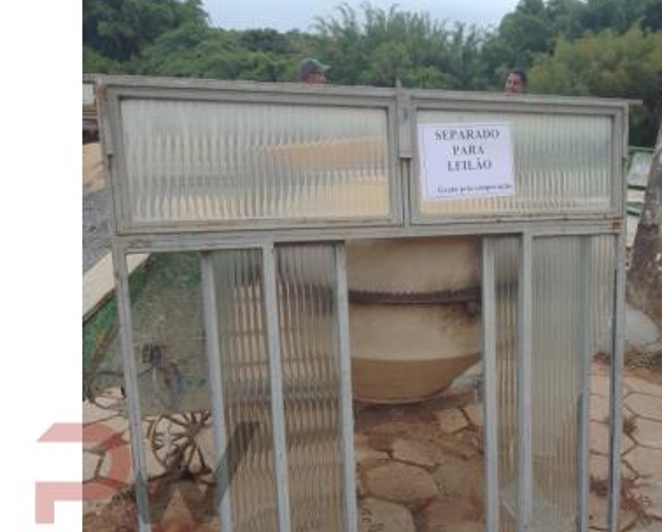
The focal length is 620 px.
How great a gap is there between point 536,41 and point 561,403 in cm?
2616

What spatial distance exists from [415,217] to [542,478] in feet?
4.07

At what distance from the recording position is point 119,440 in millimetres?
3822

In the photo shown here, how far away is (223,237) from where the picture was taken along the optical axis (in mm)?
1883

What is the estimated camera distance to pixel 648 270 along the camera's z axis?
555cm

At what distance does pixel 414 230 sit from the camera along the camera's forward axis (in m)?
2.04

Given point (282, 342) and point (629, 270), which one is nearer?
point (282, 342)

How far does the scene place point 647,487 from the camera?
3.08 m

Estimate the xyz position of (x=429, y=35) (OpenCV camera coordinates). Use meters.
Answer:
(4.68, -10.76, 29.87)

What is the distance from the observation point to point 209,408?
221 cm

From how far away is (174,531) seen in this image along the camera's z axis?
2.88 meters

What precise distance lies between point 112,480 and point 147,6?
29.2 meters

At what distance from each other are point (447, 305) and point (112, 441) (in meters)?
2.39

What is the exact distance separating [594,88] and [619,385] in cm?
1841

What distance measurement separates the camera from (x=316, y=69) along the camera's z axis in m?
2.73

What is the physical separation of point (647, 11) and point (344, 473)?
2688 cm

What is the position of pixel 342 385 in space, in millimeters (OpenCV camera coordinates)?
(38, 404, 2084)

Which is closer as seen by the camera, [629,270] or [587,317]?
[587,317]

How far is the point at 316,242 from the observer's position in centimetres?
199

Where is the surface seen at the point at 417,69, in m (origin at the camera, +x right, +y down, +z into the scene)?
(3.81, -8.55, 27.69)

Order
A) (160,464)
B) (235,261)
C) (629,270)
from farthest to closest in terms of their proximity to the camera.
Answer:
1. (629,270)
2. (160,464)
3. (235,261)

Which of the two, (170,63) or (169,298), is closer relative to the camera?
(169,298)

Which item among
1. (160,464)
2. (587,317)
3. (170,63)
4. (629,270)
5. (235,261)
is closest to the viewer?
(235,261)
